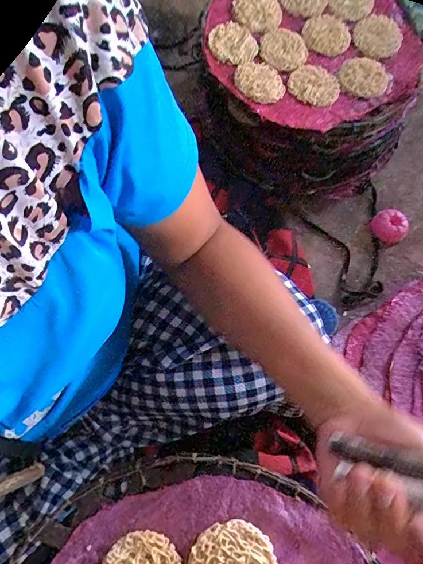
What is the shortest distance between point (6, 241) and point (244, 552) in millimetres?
320

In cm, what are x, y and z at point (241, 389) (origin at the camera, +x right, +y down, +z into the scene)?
(3.3, 11.7, 39.5)

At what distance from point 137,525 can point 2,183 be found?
1.029 feet

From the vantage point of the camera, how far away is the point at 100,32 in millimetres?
172

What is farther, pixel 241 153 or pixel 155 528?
pixel 241 153

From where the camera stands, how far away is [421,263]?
61.5 centimetres

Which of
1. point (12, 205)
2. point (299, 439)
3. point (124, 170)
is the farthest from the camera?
point (299, 439)

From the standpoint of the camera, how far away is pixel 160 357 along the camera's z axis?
0.412 m

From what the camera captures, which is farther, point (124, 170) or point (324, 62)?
point (324, 62)

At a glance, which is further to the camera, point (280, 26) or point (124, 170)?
point (280, 26)

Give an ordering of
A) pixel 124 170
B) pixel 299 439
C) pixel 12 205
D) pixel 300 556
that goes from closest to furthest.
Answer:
pixel 12 205 < pixel 124 170 < pixel 300 556 < pixel 299 439

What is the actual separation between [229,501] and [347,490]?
0.485ft

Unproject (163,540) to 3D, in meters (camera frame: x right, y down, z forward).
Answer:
(-0.043, 0.232, 0.324)

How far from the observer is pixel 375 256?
0.640m

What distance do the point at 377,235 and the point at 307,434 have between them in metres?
0.359

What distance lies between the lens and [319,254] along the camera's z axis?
2.083 feet

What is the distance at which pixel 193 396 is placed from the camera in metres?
0.404

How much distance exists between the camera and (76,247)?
23.0cm

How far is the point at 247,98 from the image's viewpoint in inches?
19.96

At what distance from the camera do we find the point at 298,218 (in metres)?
0.641

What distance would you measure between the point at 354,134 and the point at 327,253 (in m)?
0.192

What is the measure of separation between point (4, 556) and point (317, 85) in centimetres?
71.6

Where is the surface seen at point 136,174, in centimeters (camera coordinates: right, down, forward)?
(-4.8, -6.9, 23.3)
